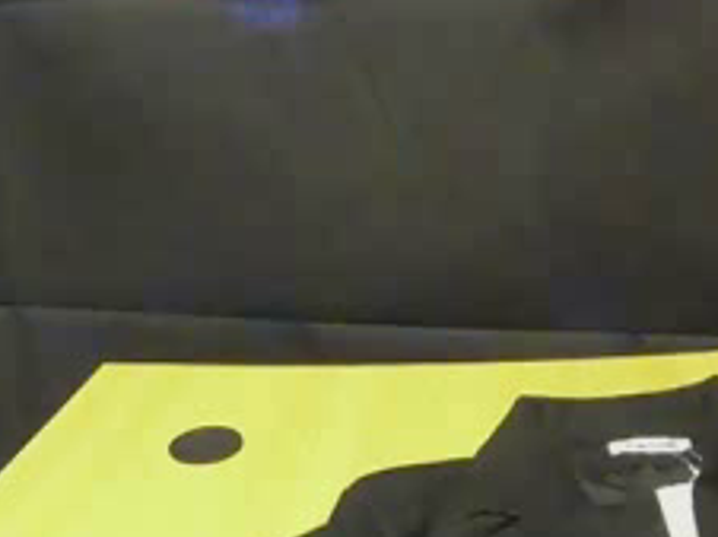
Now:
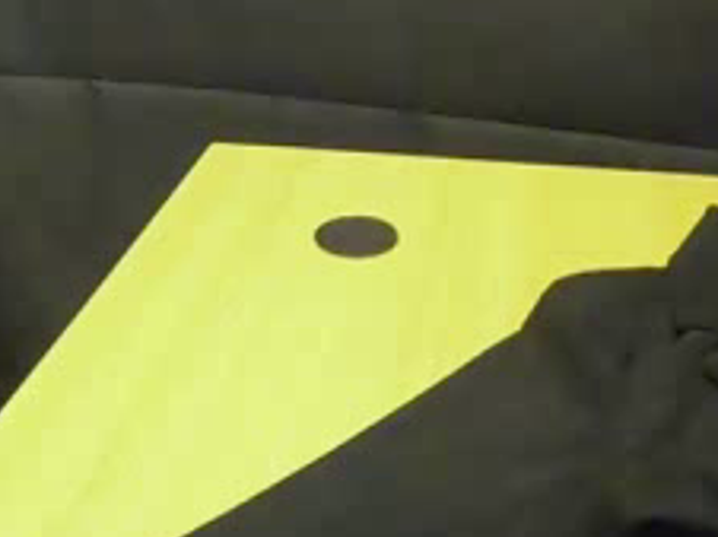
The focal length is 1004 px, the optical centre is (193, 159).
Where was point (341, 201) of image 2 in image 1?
[200, 413]
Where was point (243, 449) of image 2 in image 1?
out of view
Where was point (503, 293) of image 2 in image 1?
[319, 490]
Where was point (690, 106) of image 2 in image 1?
[558, 291]
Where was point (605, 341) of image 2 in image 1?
[395, 530]
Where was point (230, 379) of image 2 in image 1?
out of view
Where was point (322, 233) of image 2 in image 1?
[176, 443]
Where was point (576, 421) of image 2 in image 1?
out of view
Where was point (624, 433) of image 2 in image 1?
out of view
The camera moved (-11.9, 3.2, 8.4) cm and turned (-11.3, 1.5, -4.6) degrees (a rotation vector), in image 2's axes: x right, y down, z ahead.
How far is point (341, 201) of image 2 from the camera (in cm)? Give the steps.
In image 1: (200, 413)
Lens distortion: too large to triangulate
Depth by eye ≈ 62.6 cm
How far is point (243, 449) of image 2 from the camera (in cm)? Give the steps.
In image 1: out of view, so can't triangulate
Depth by eye ≈ 40.7 cm
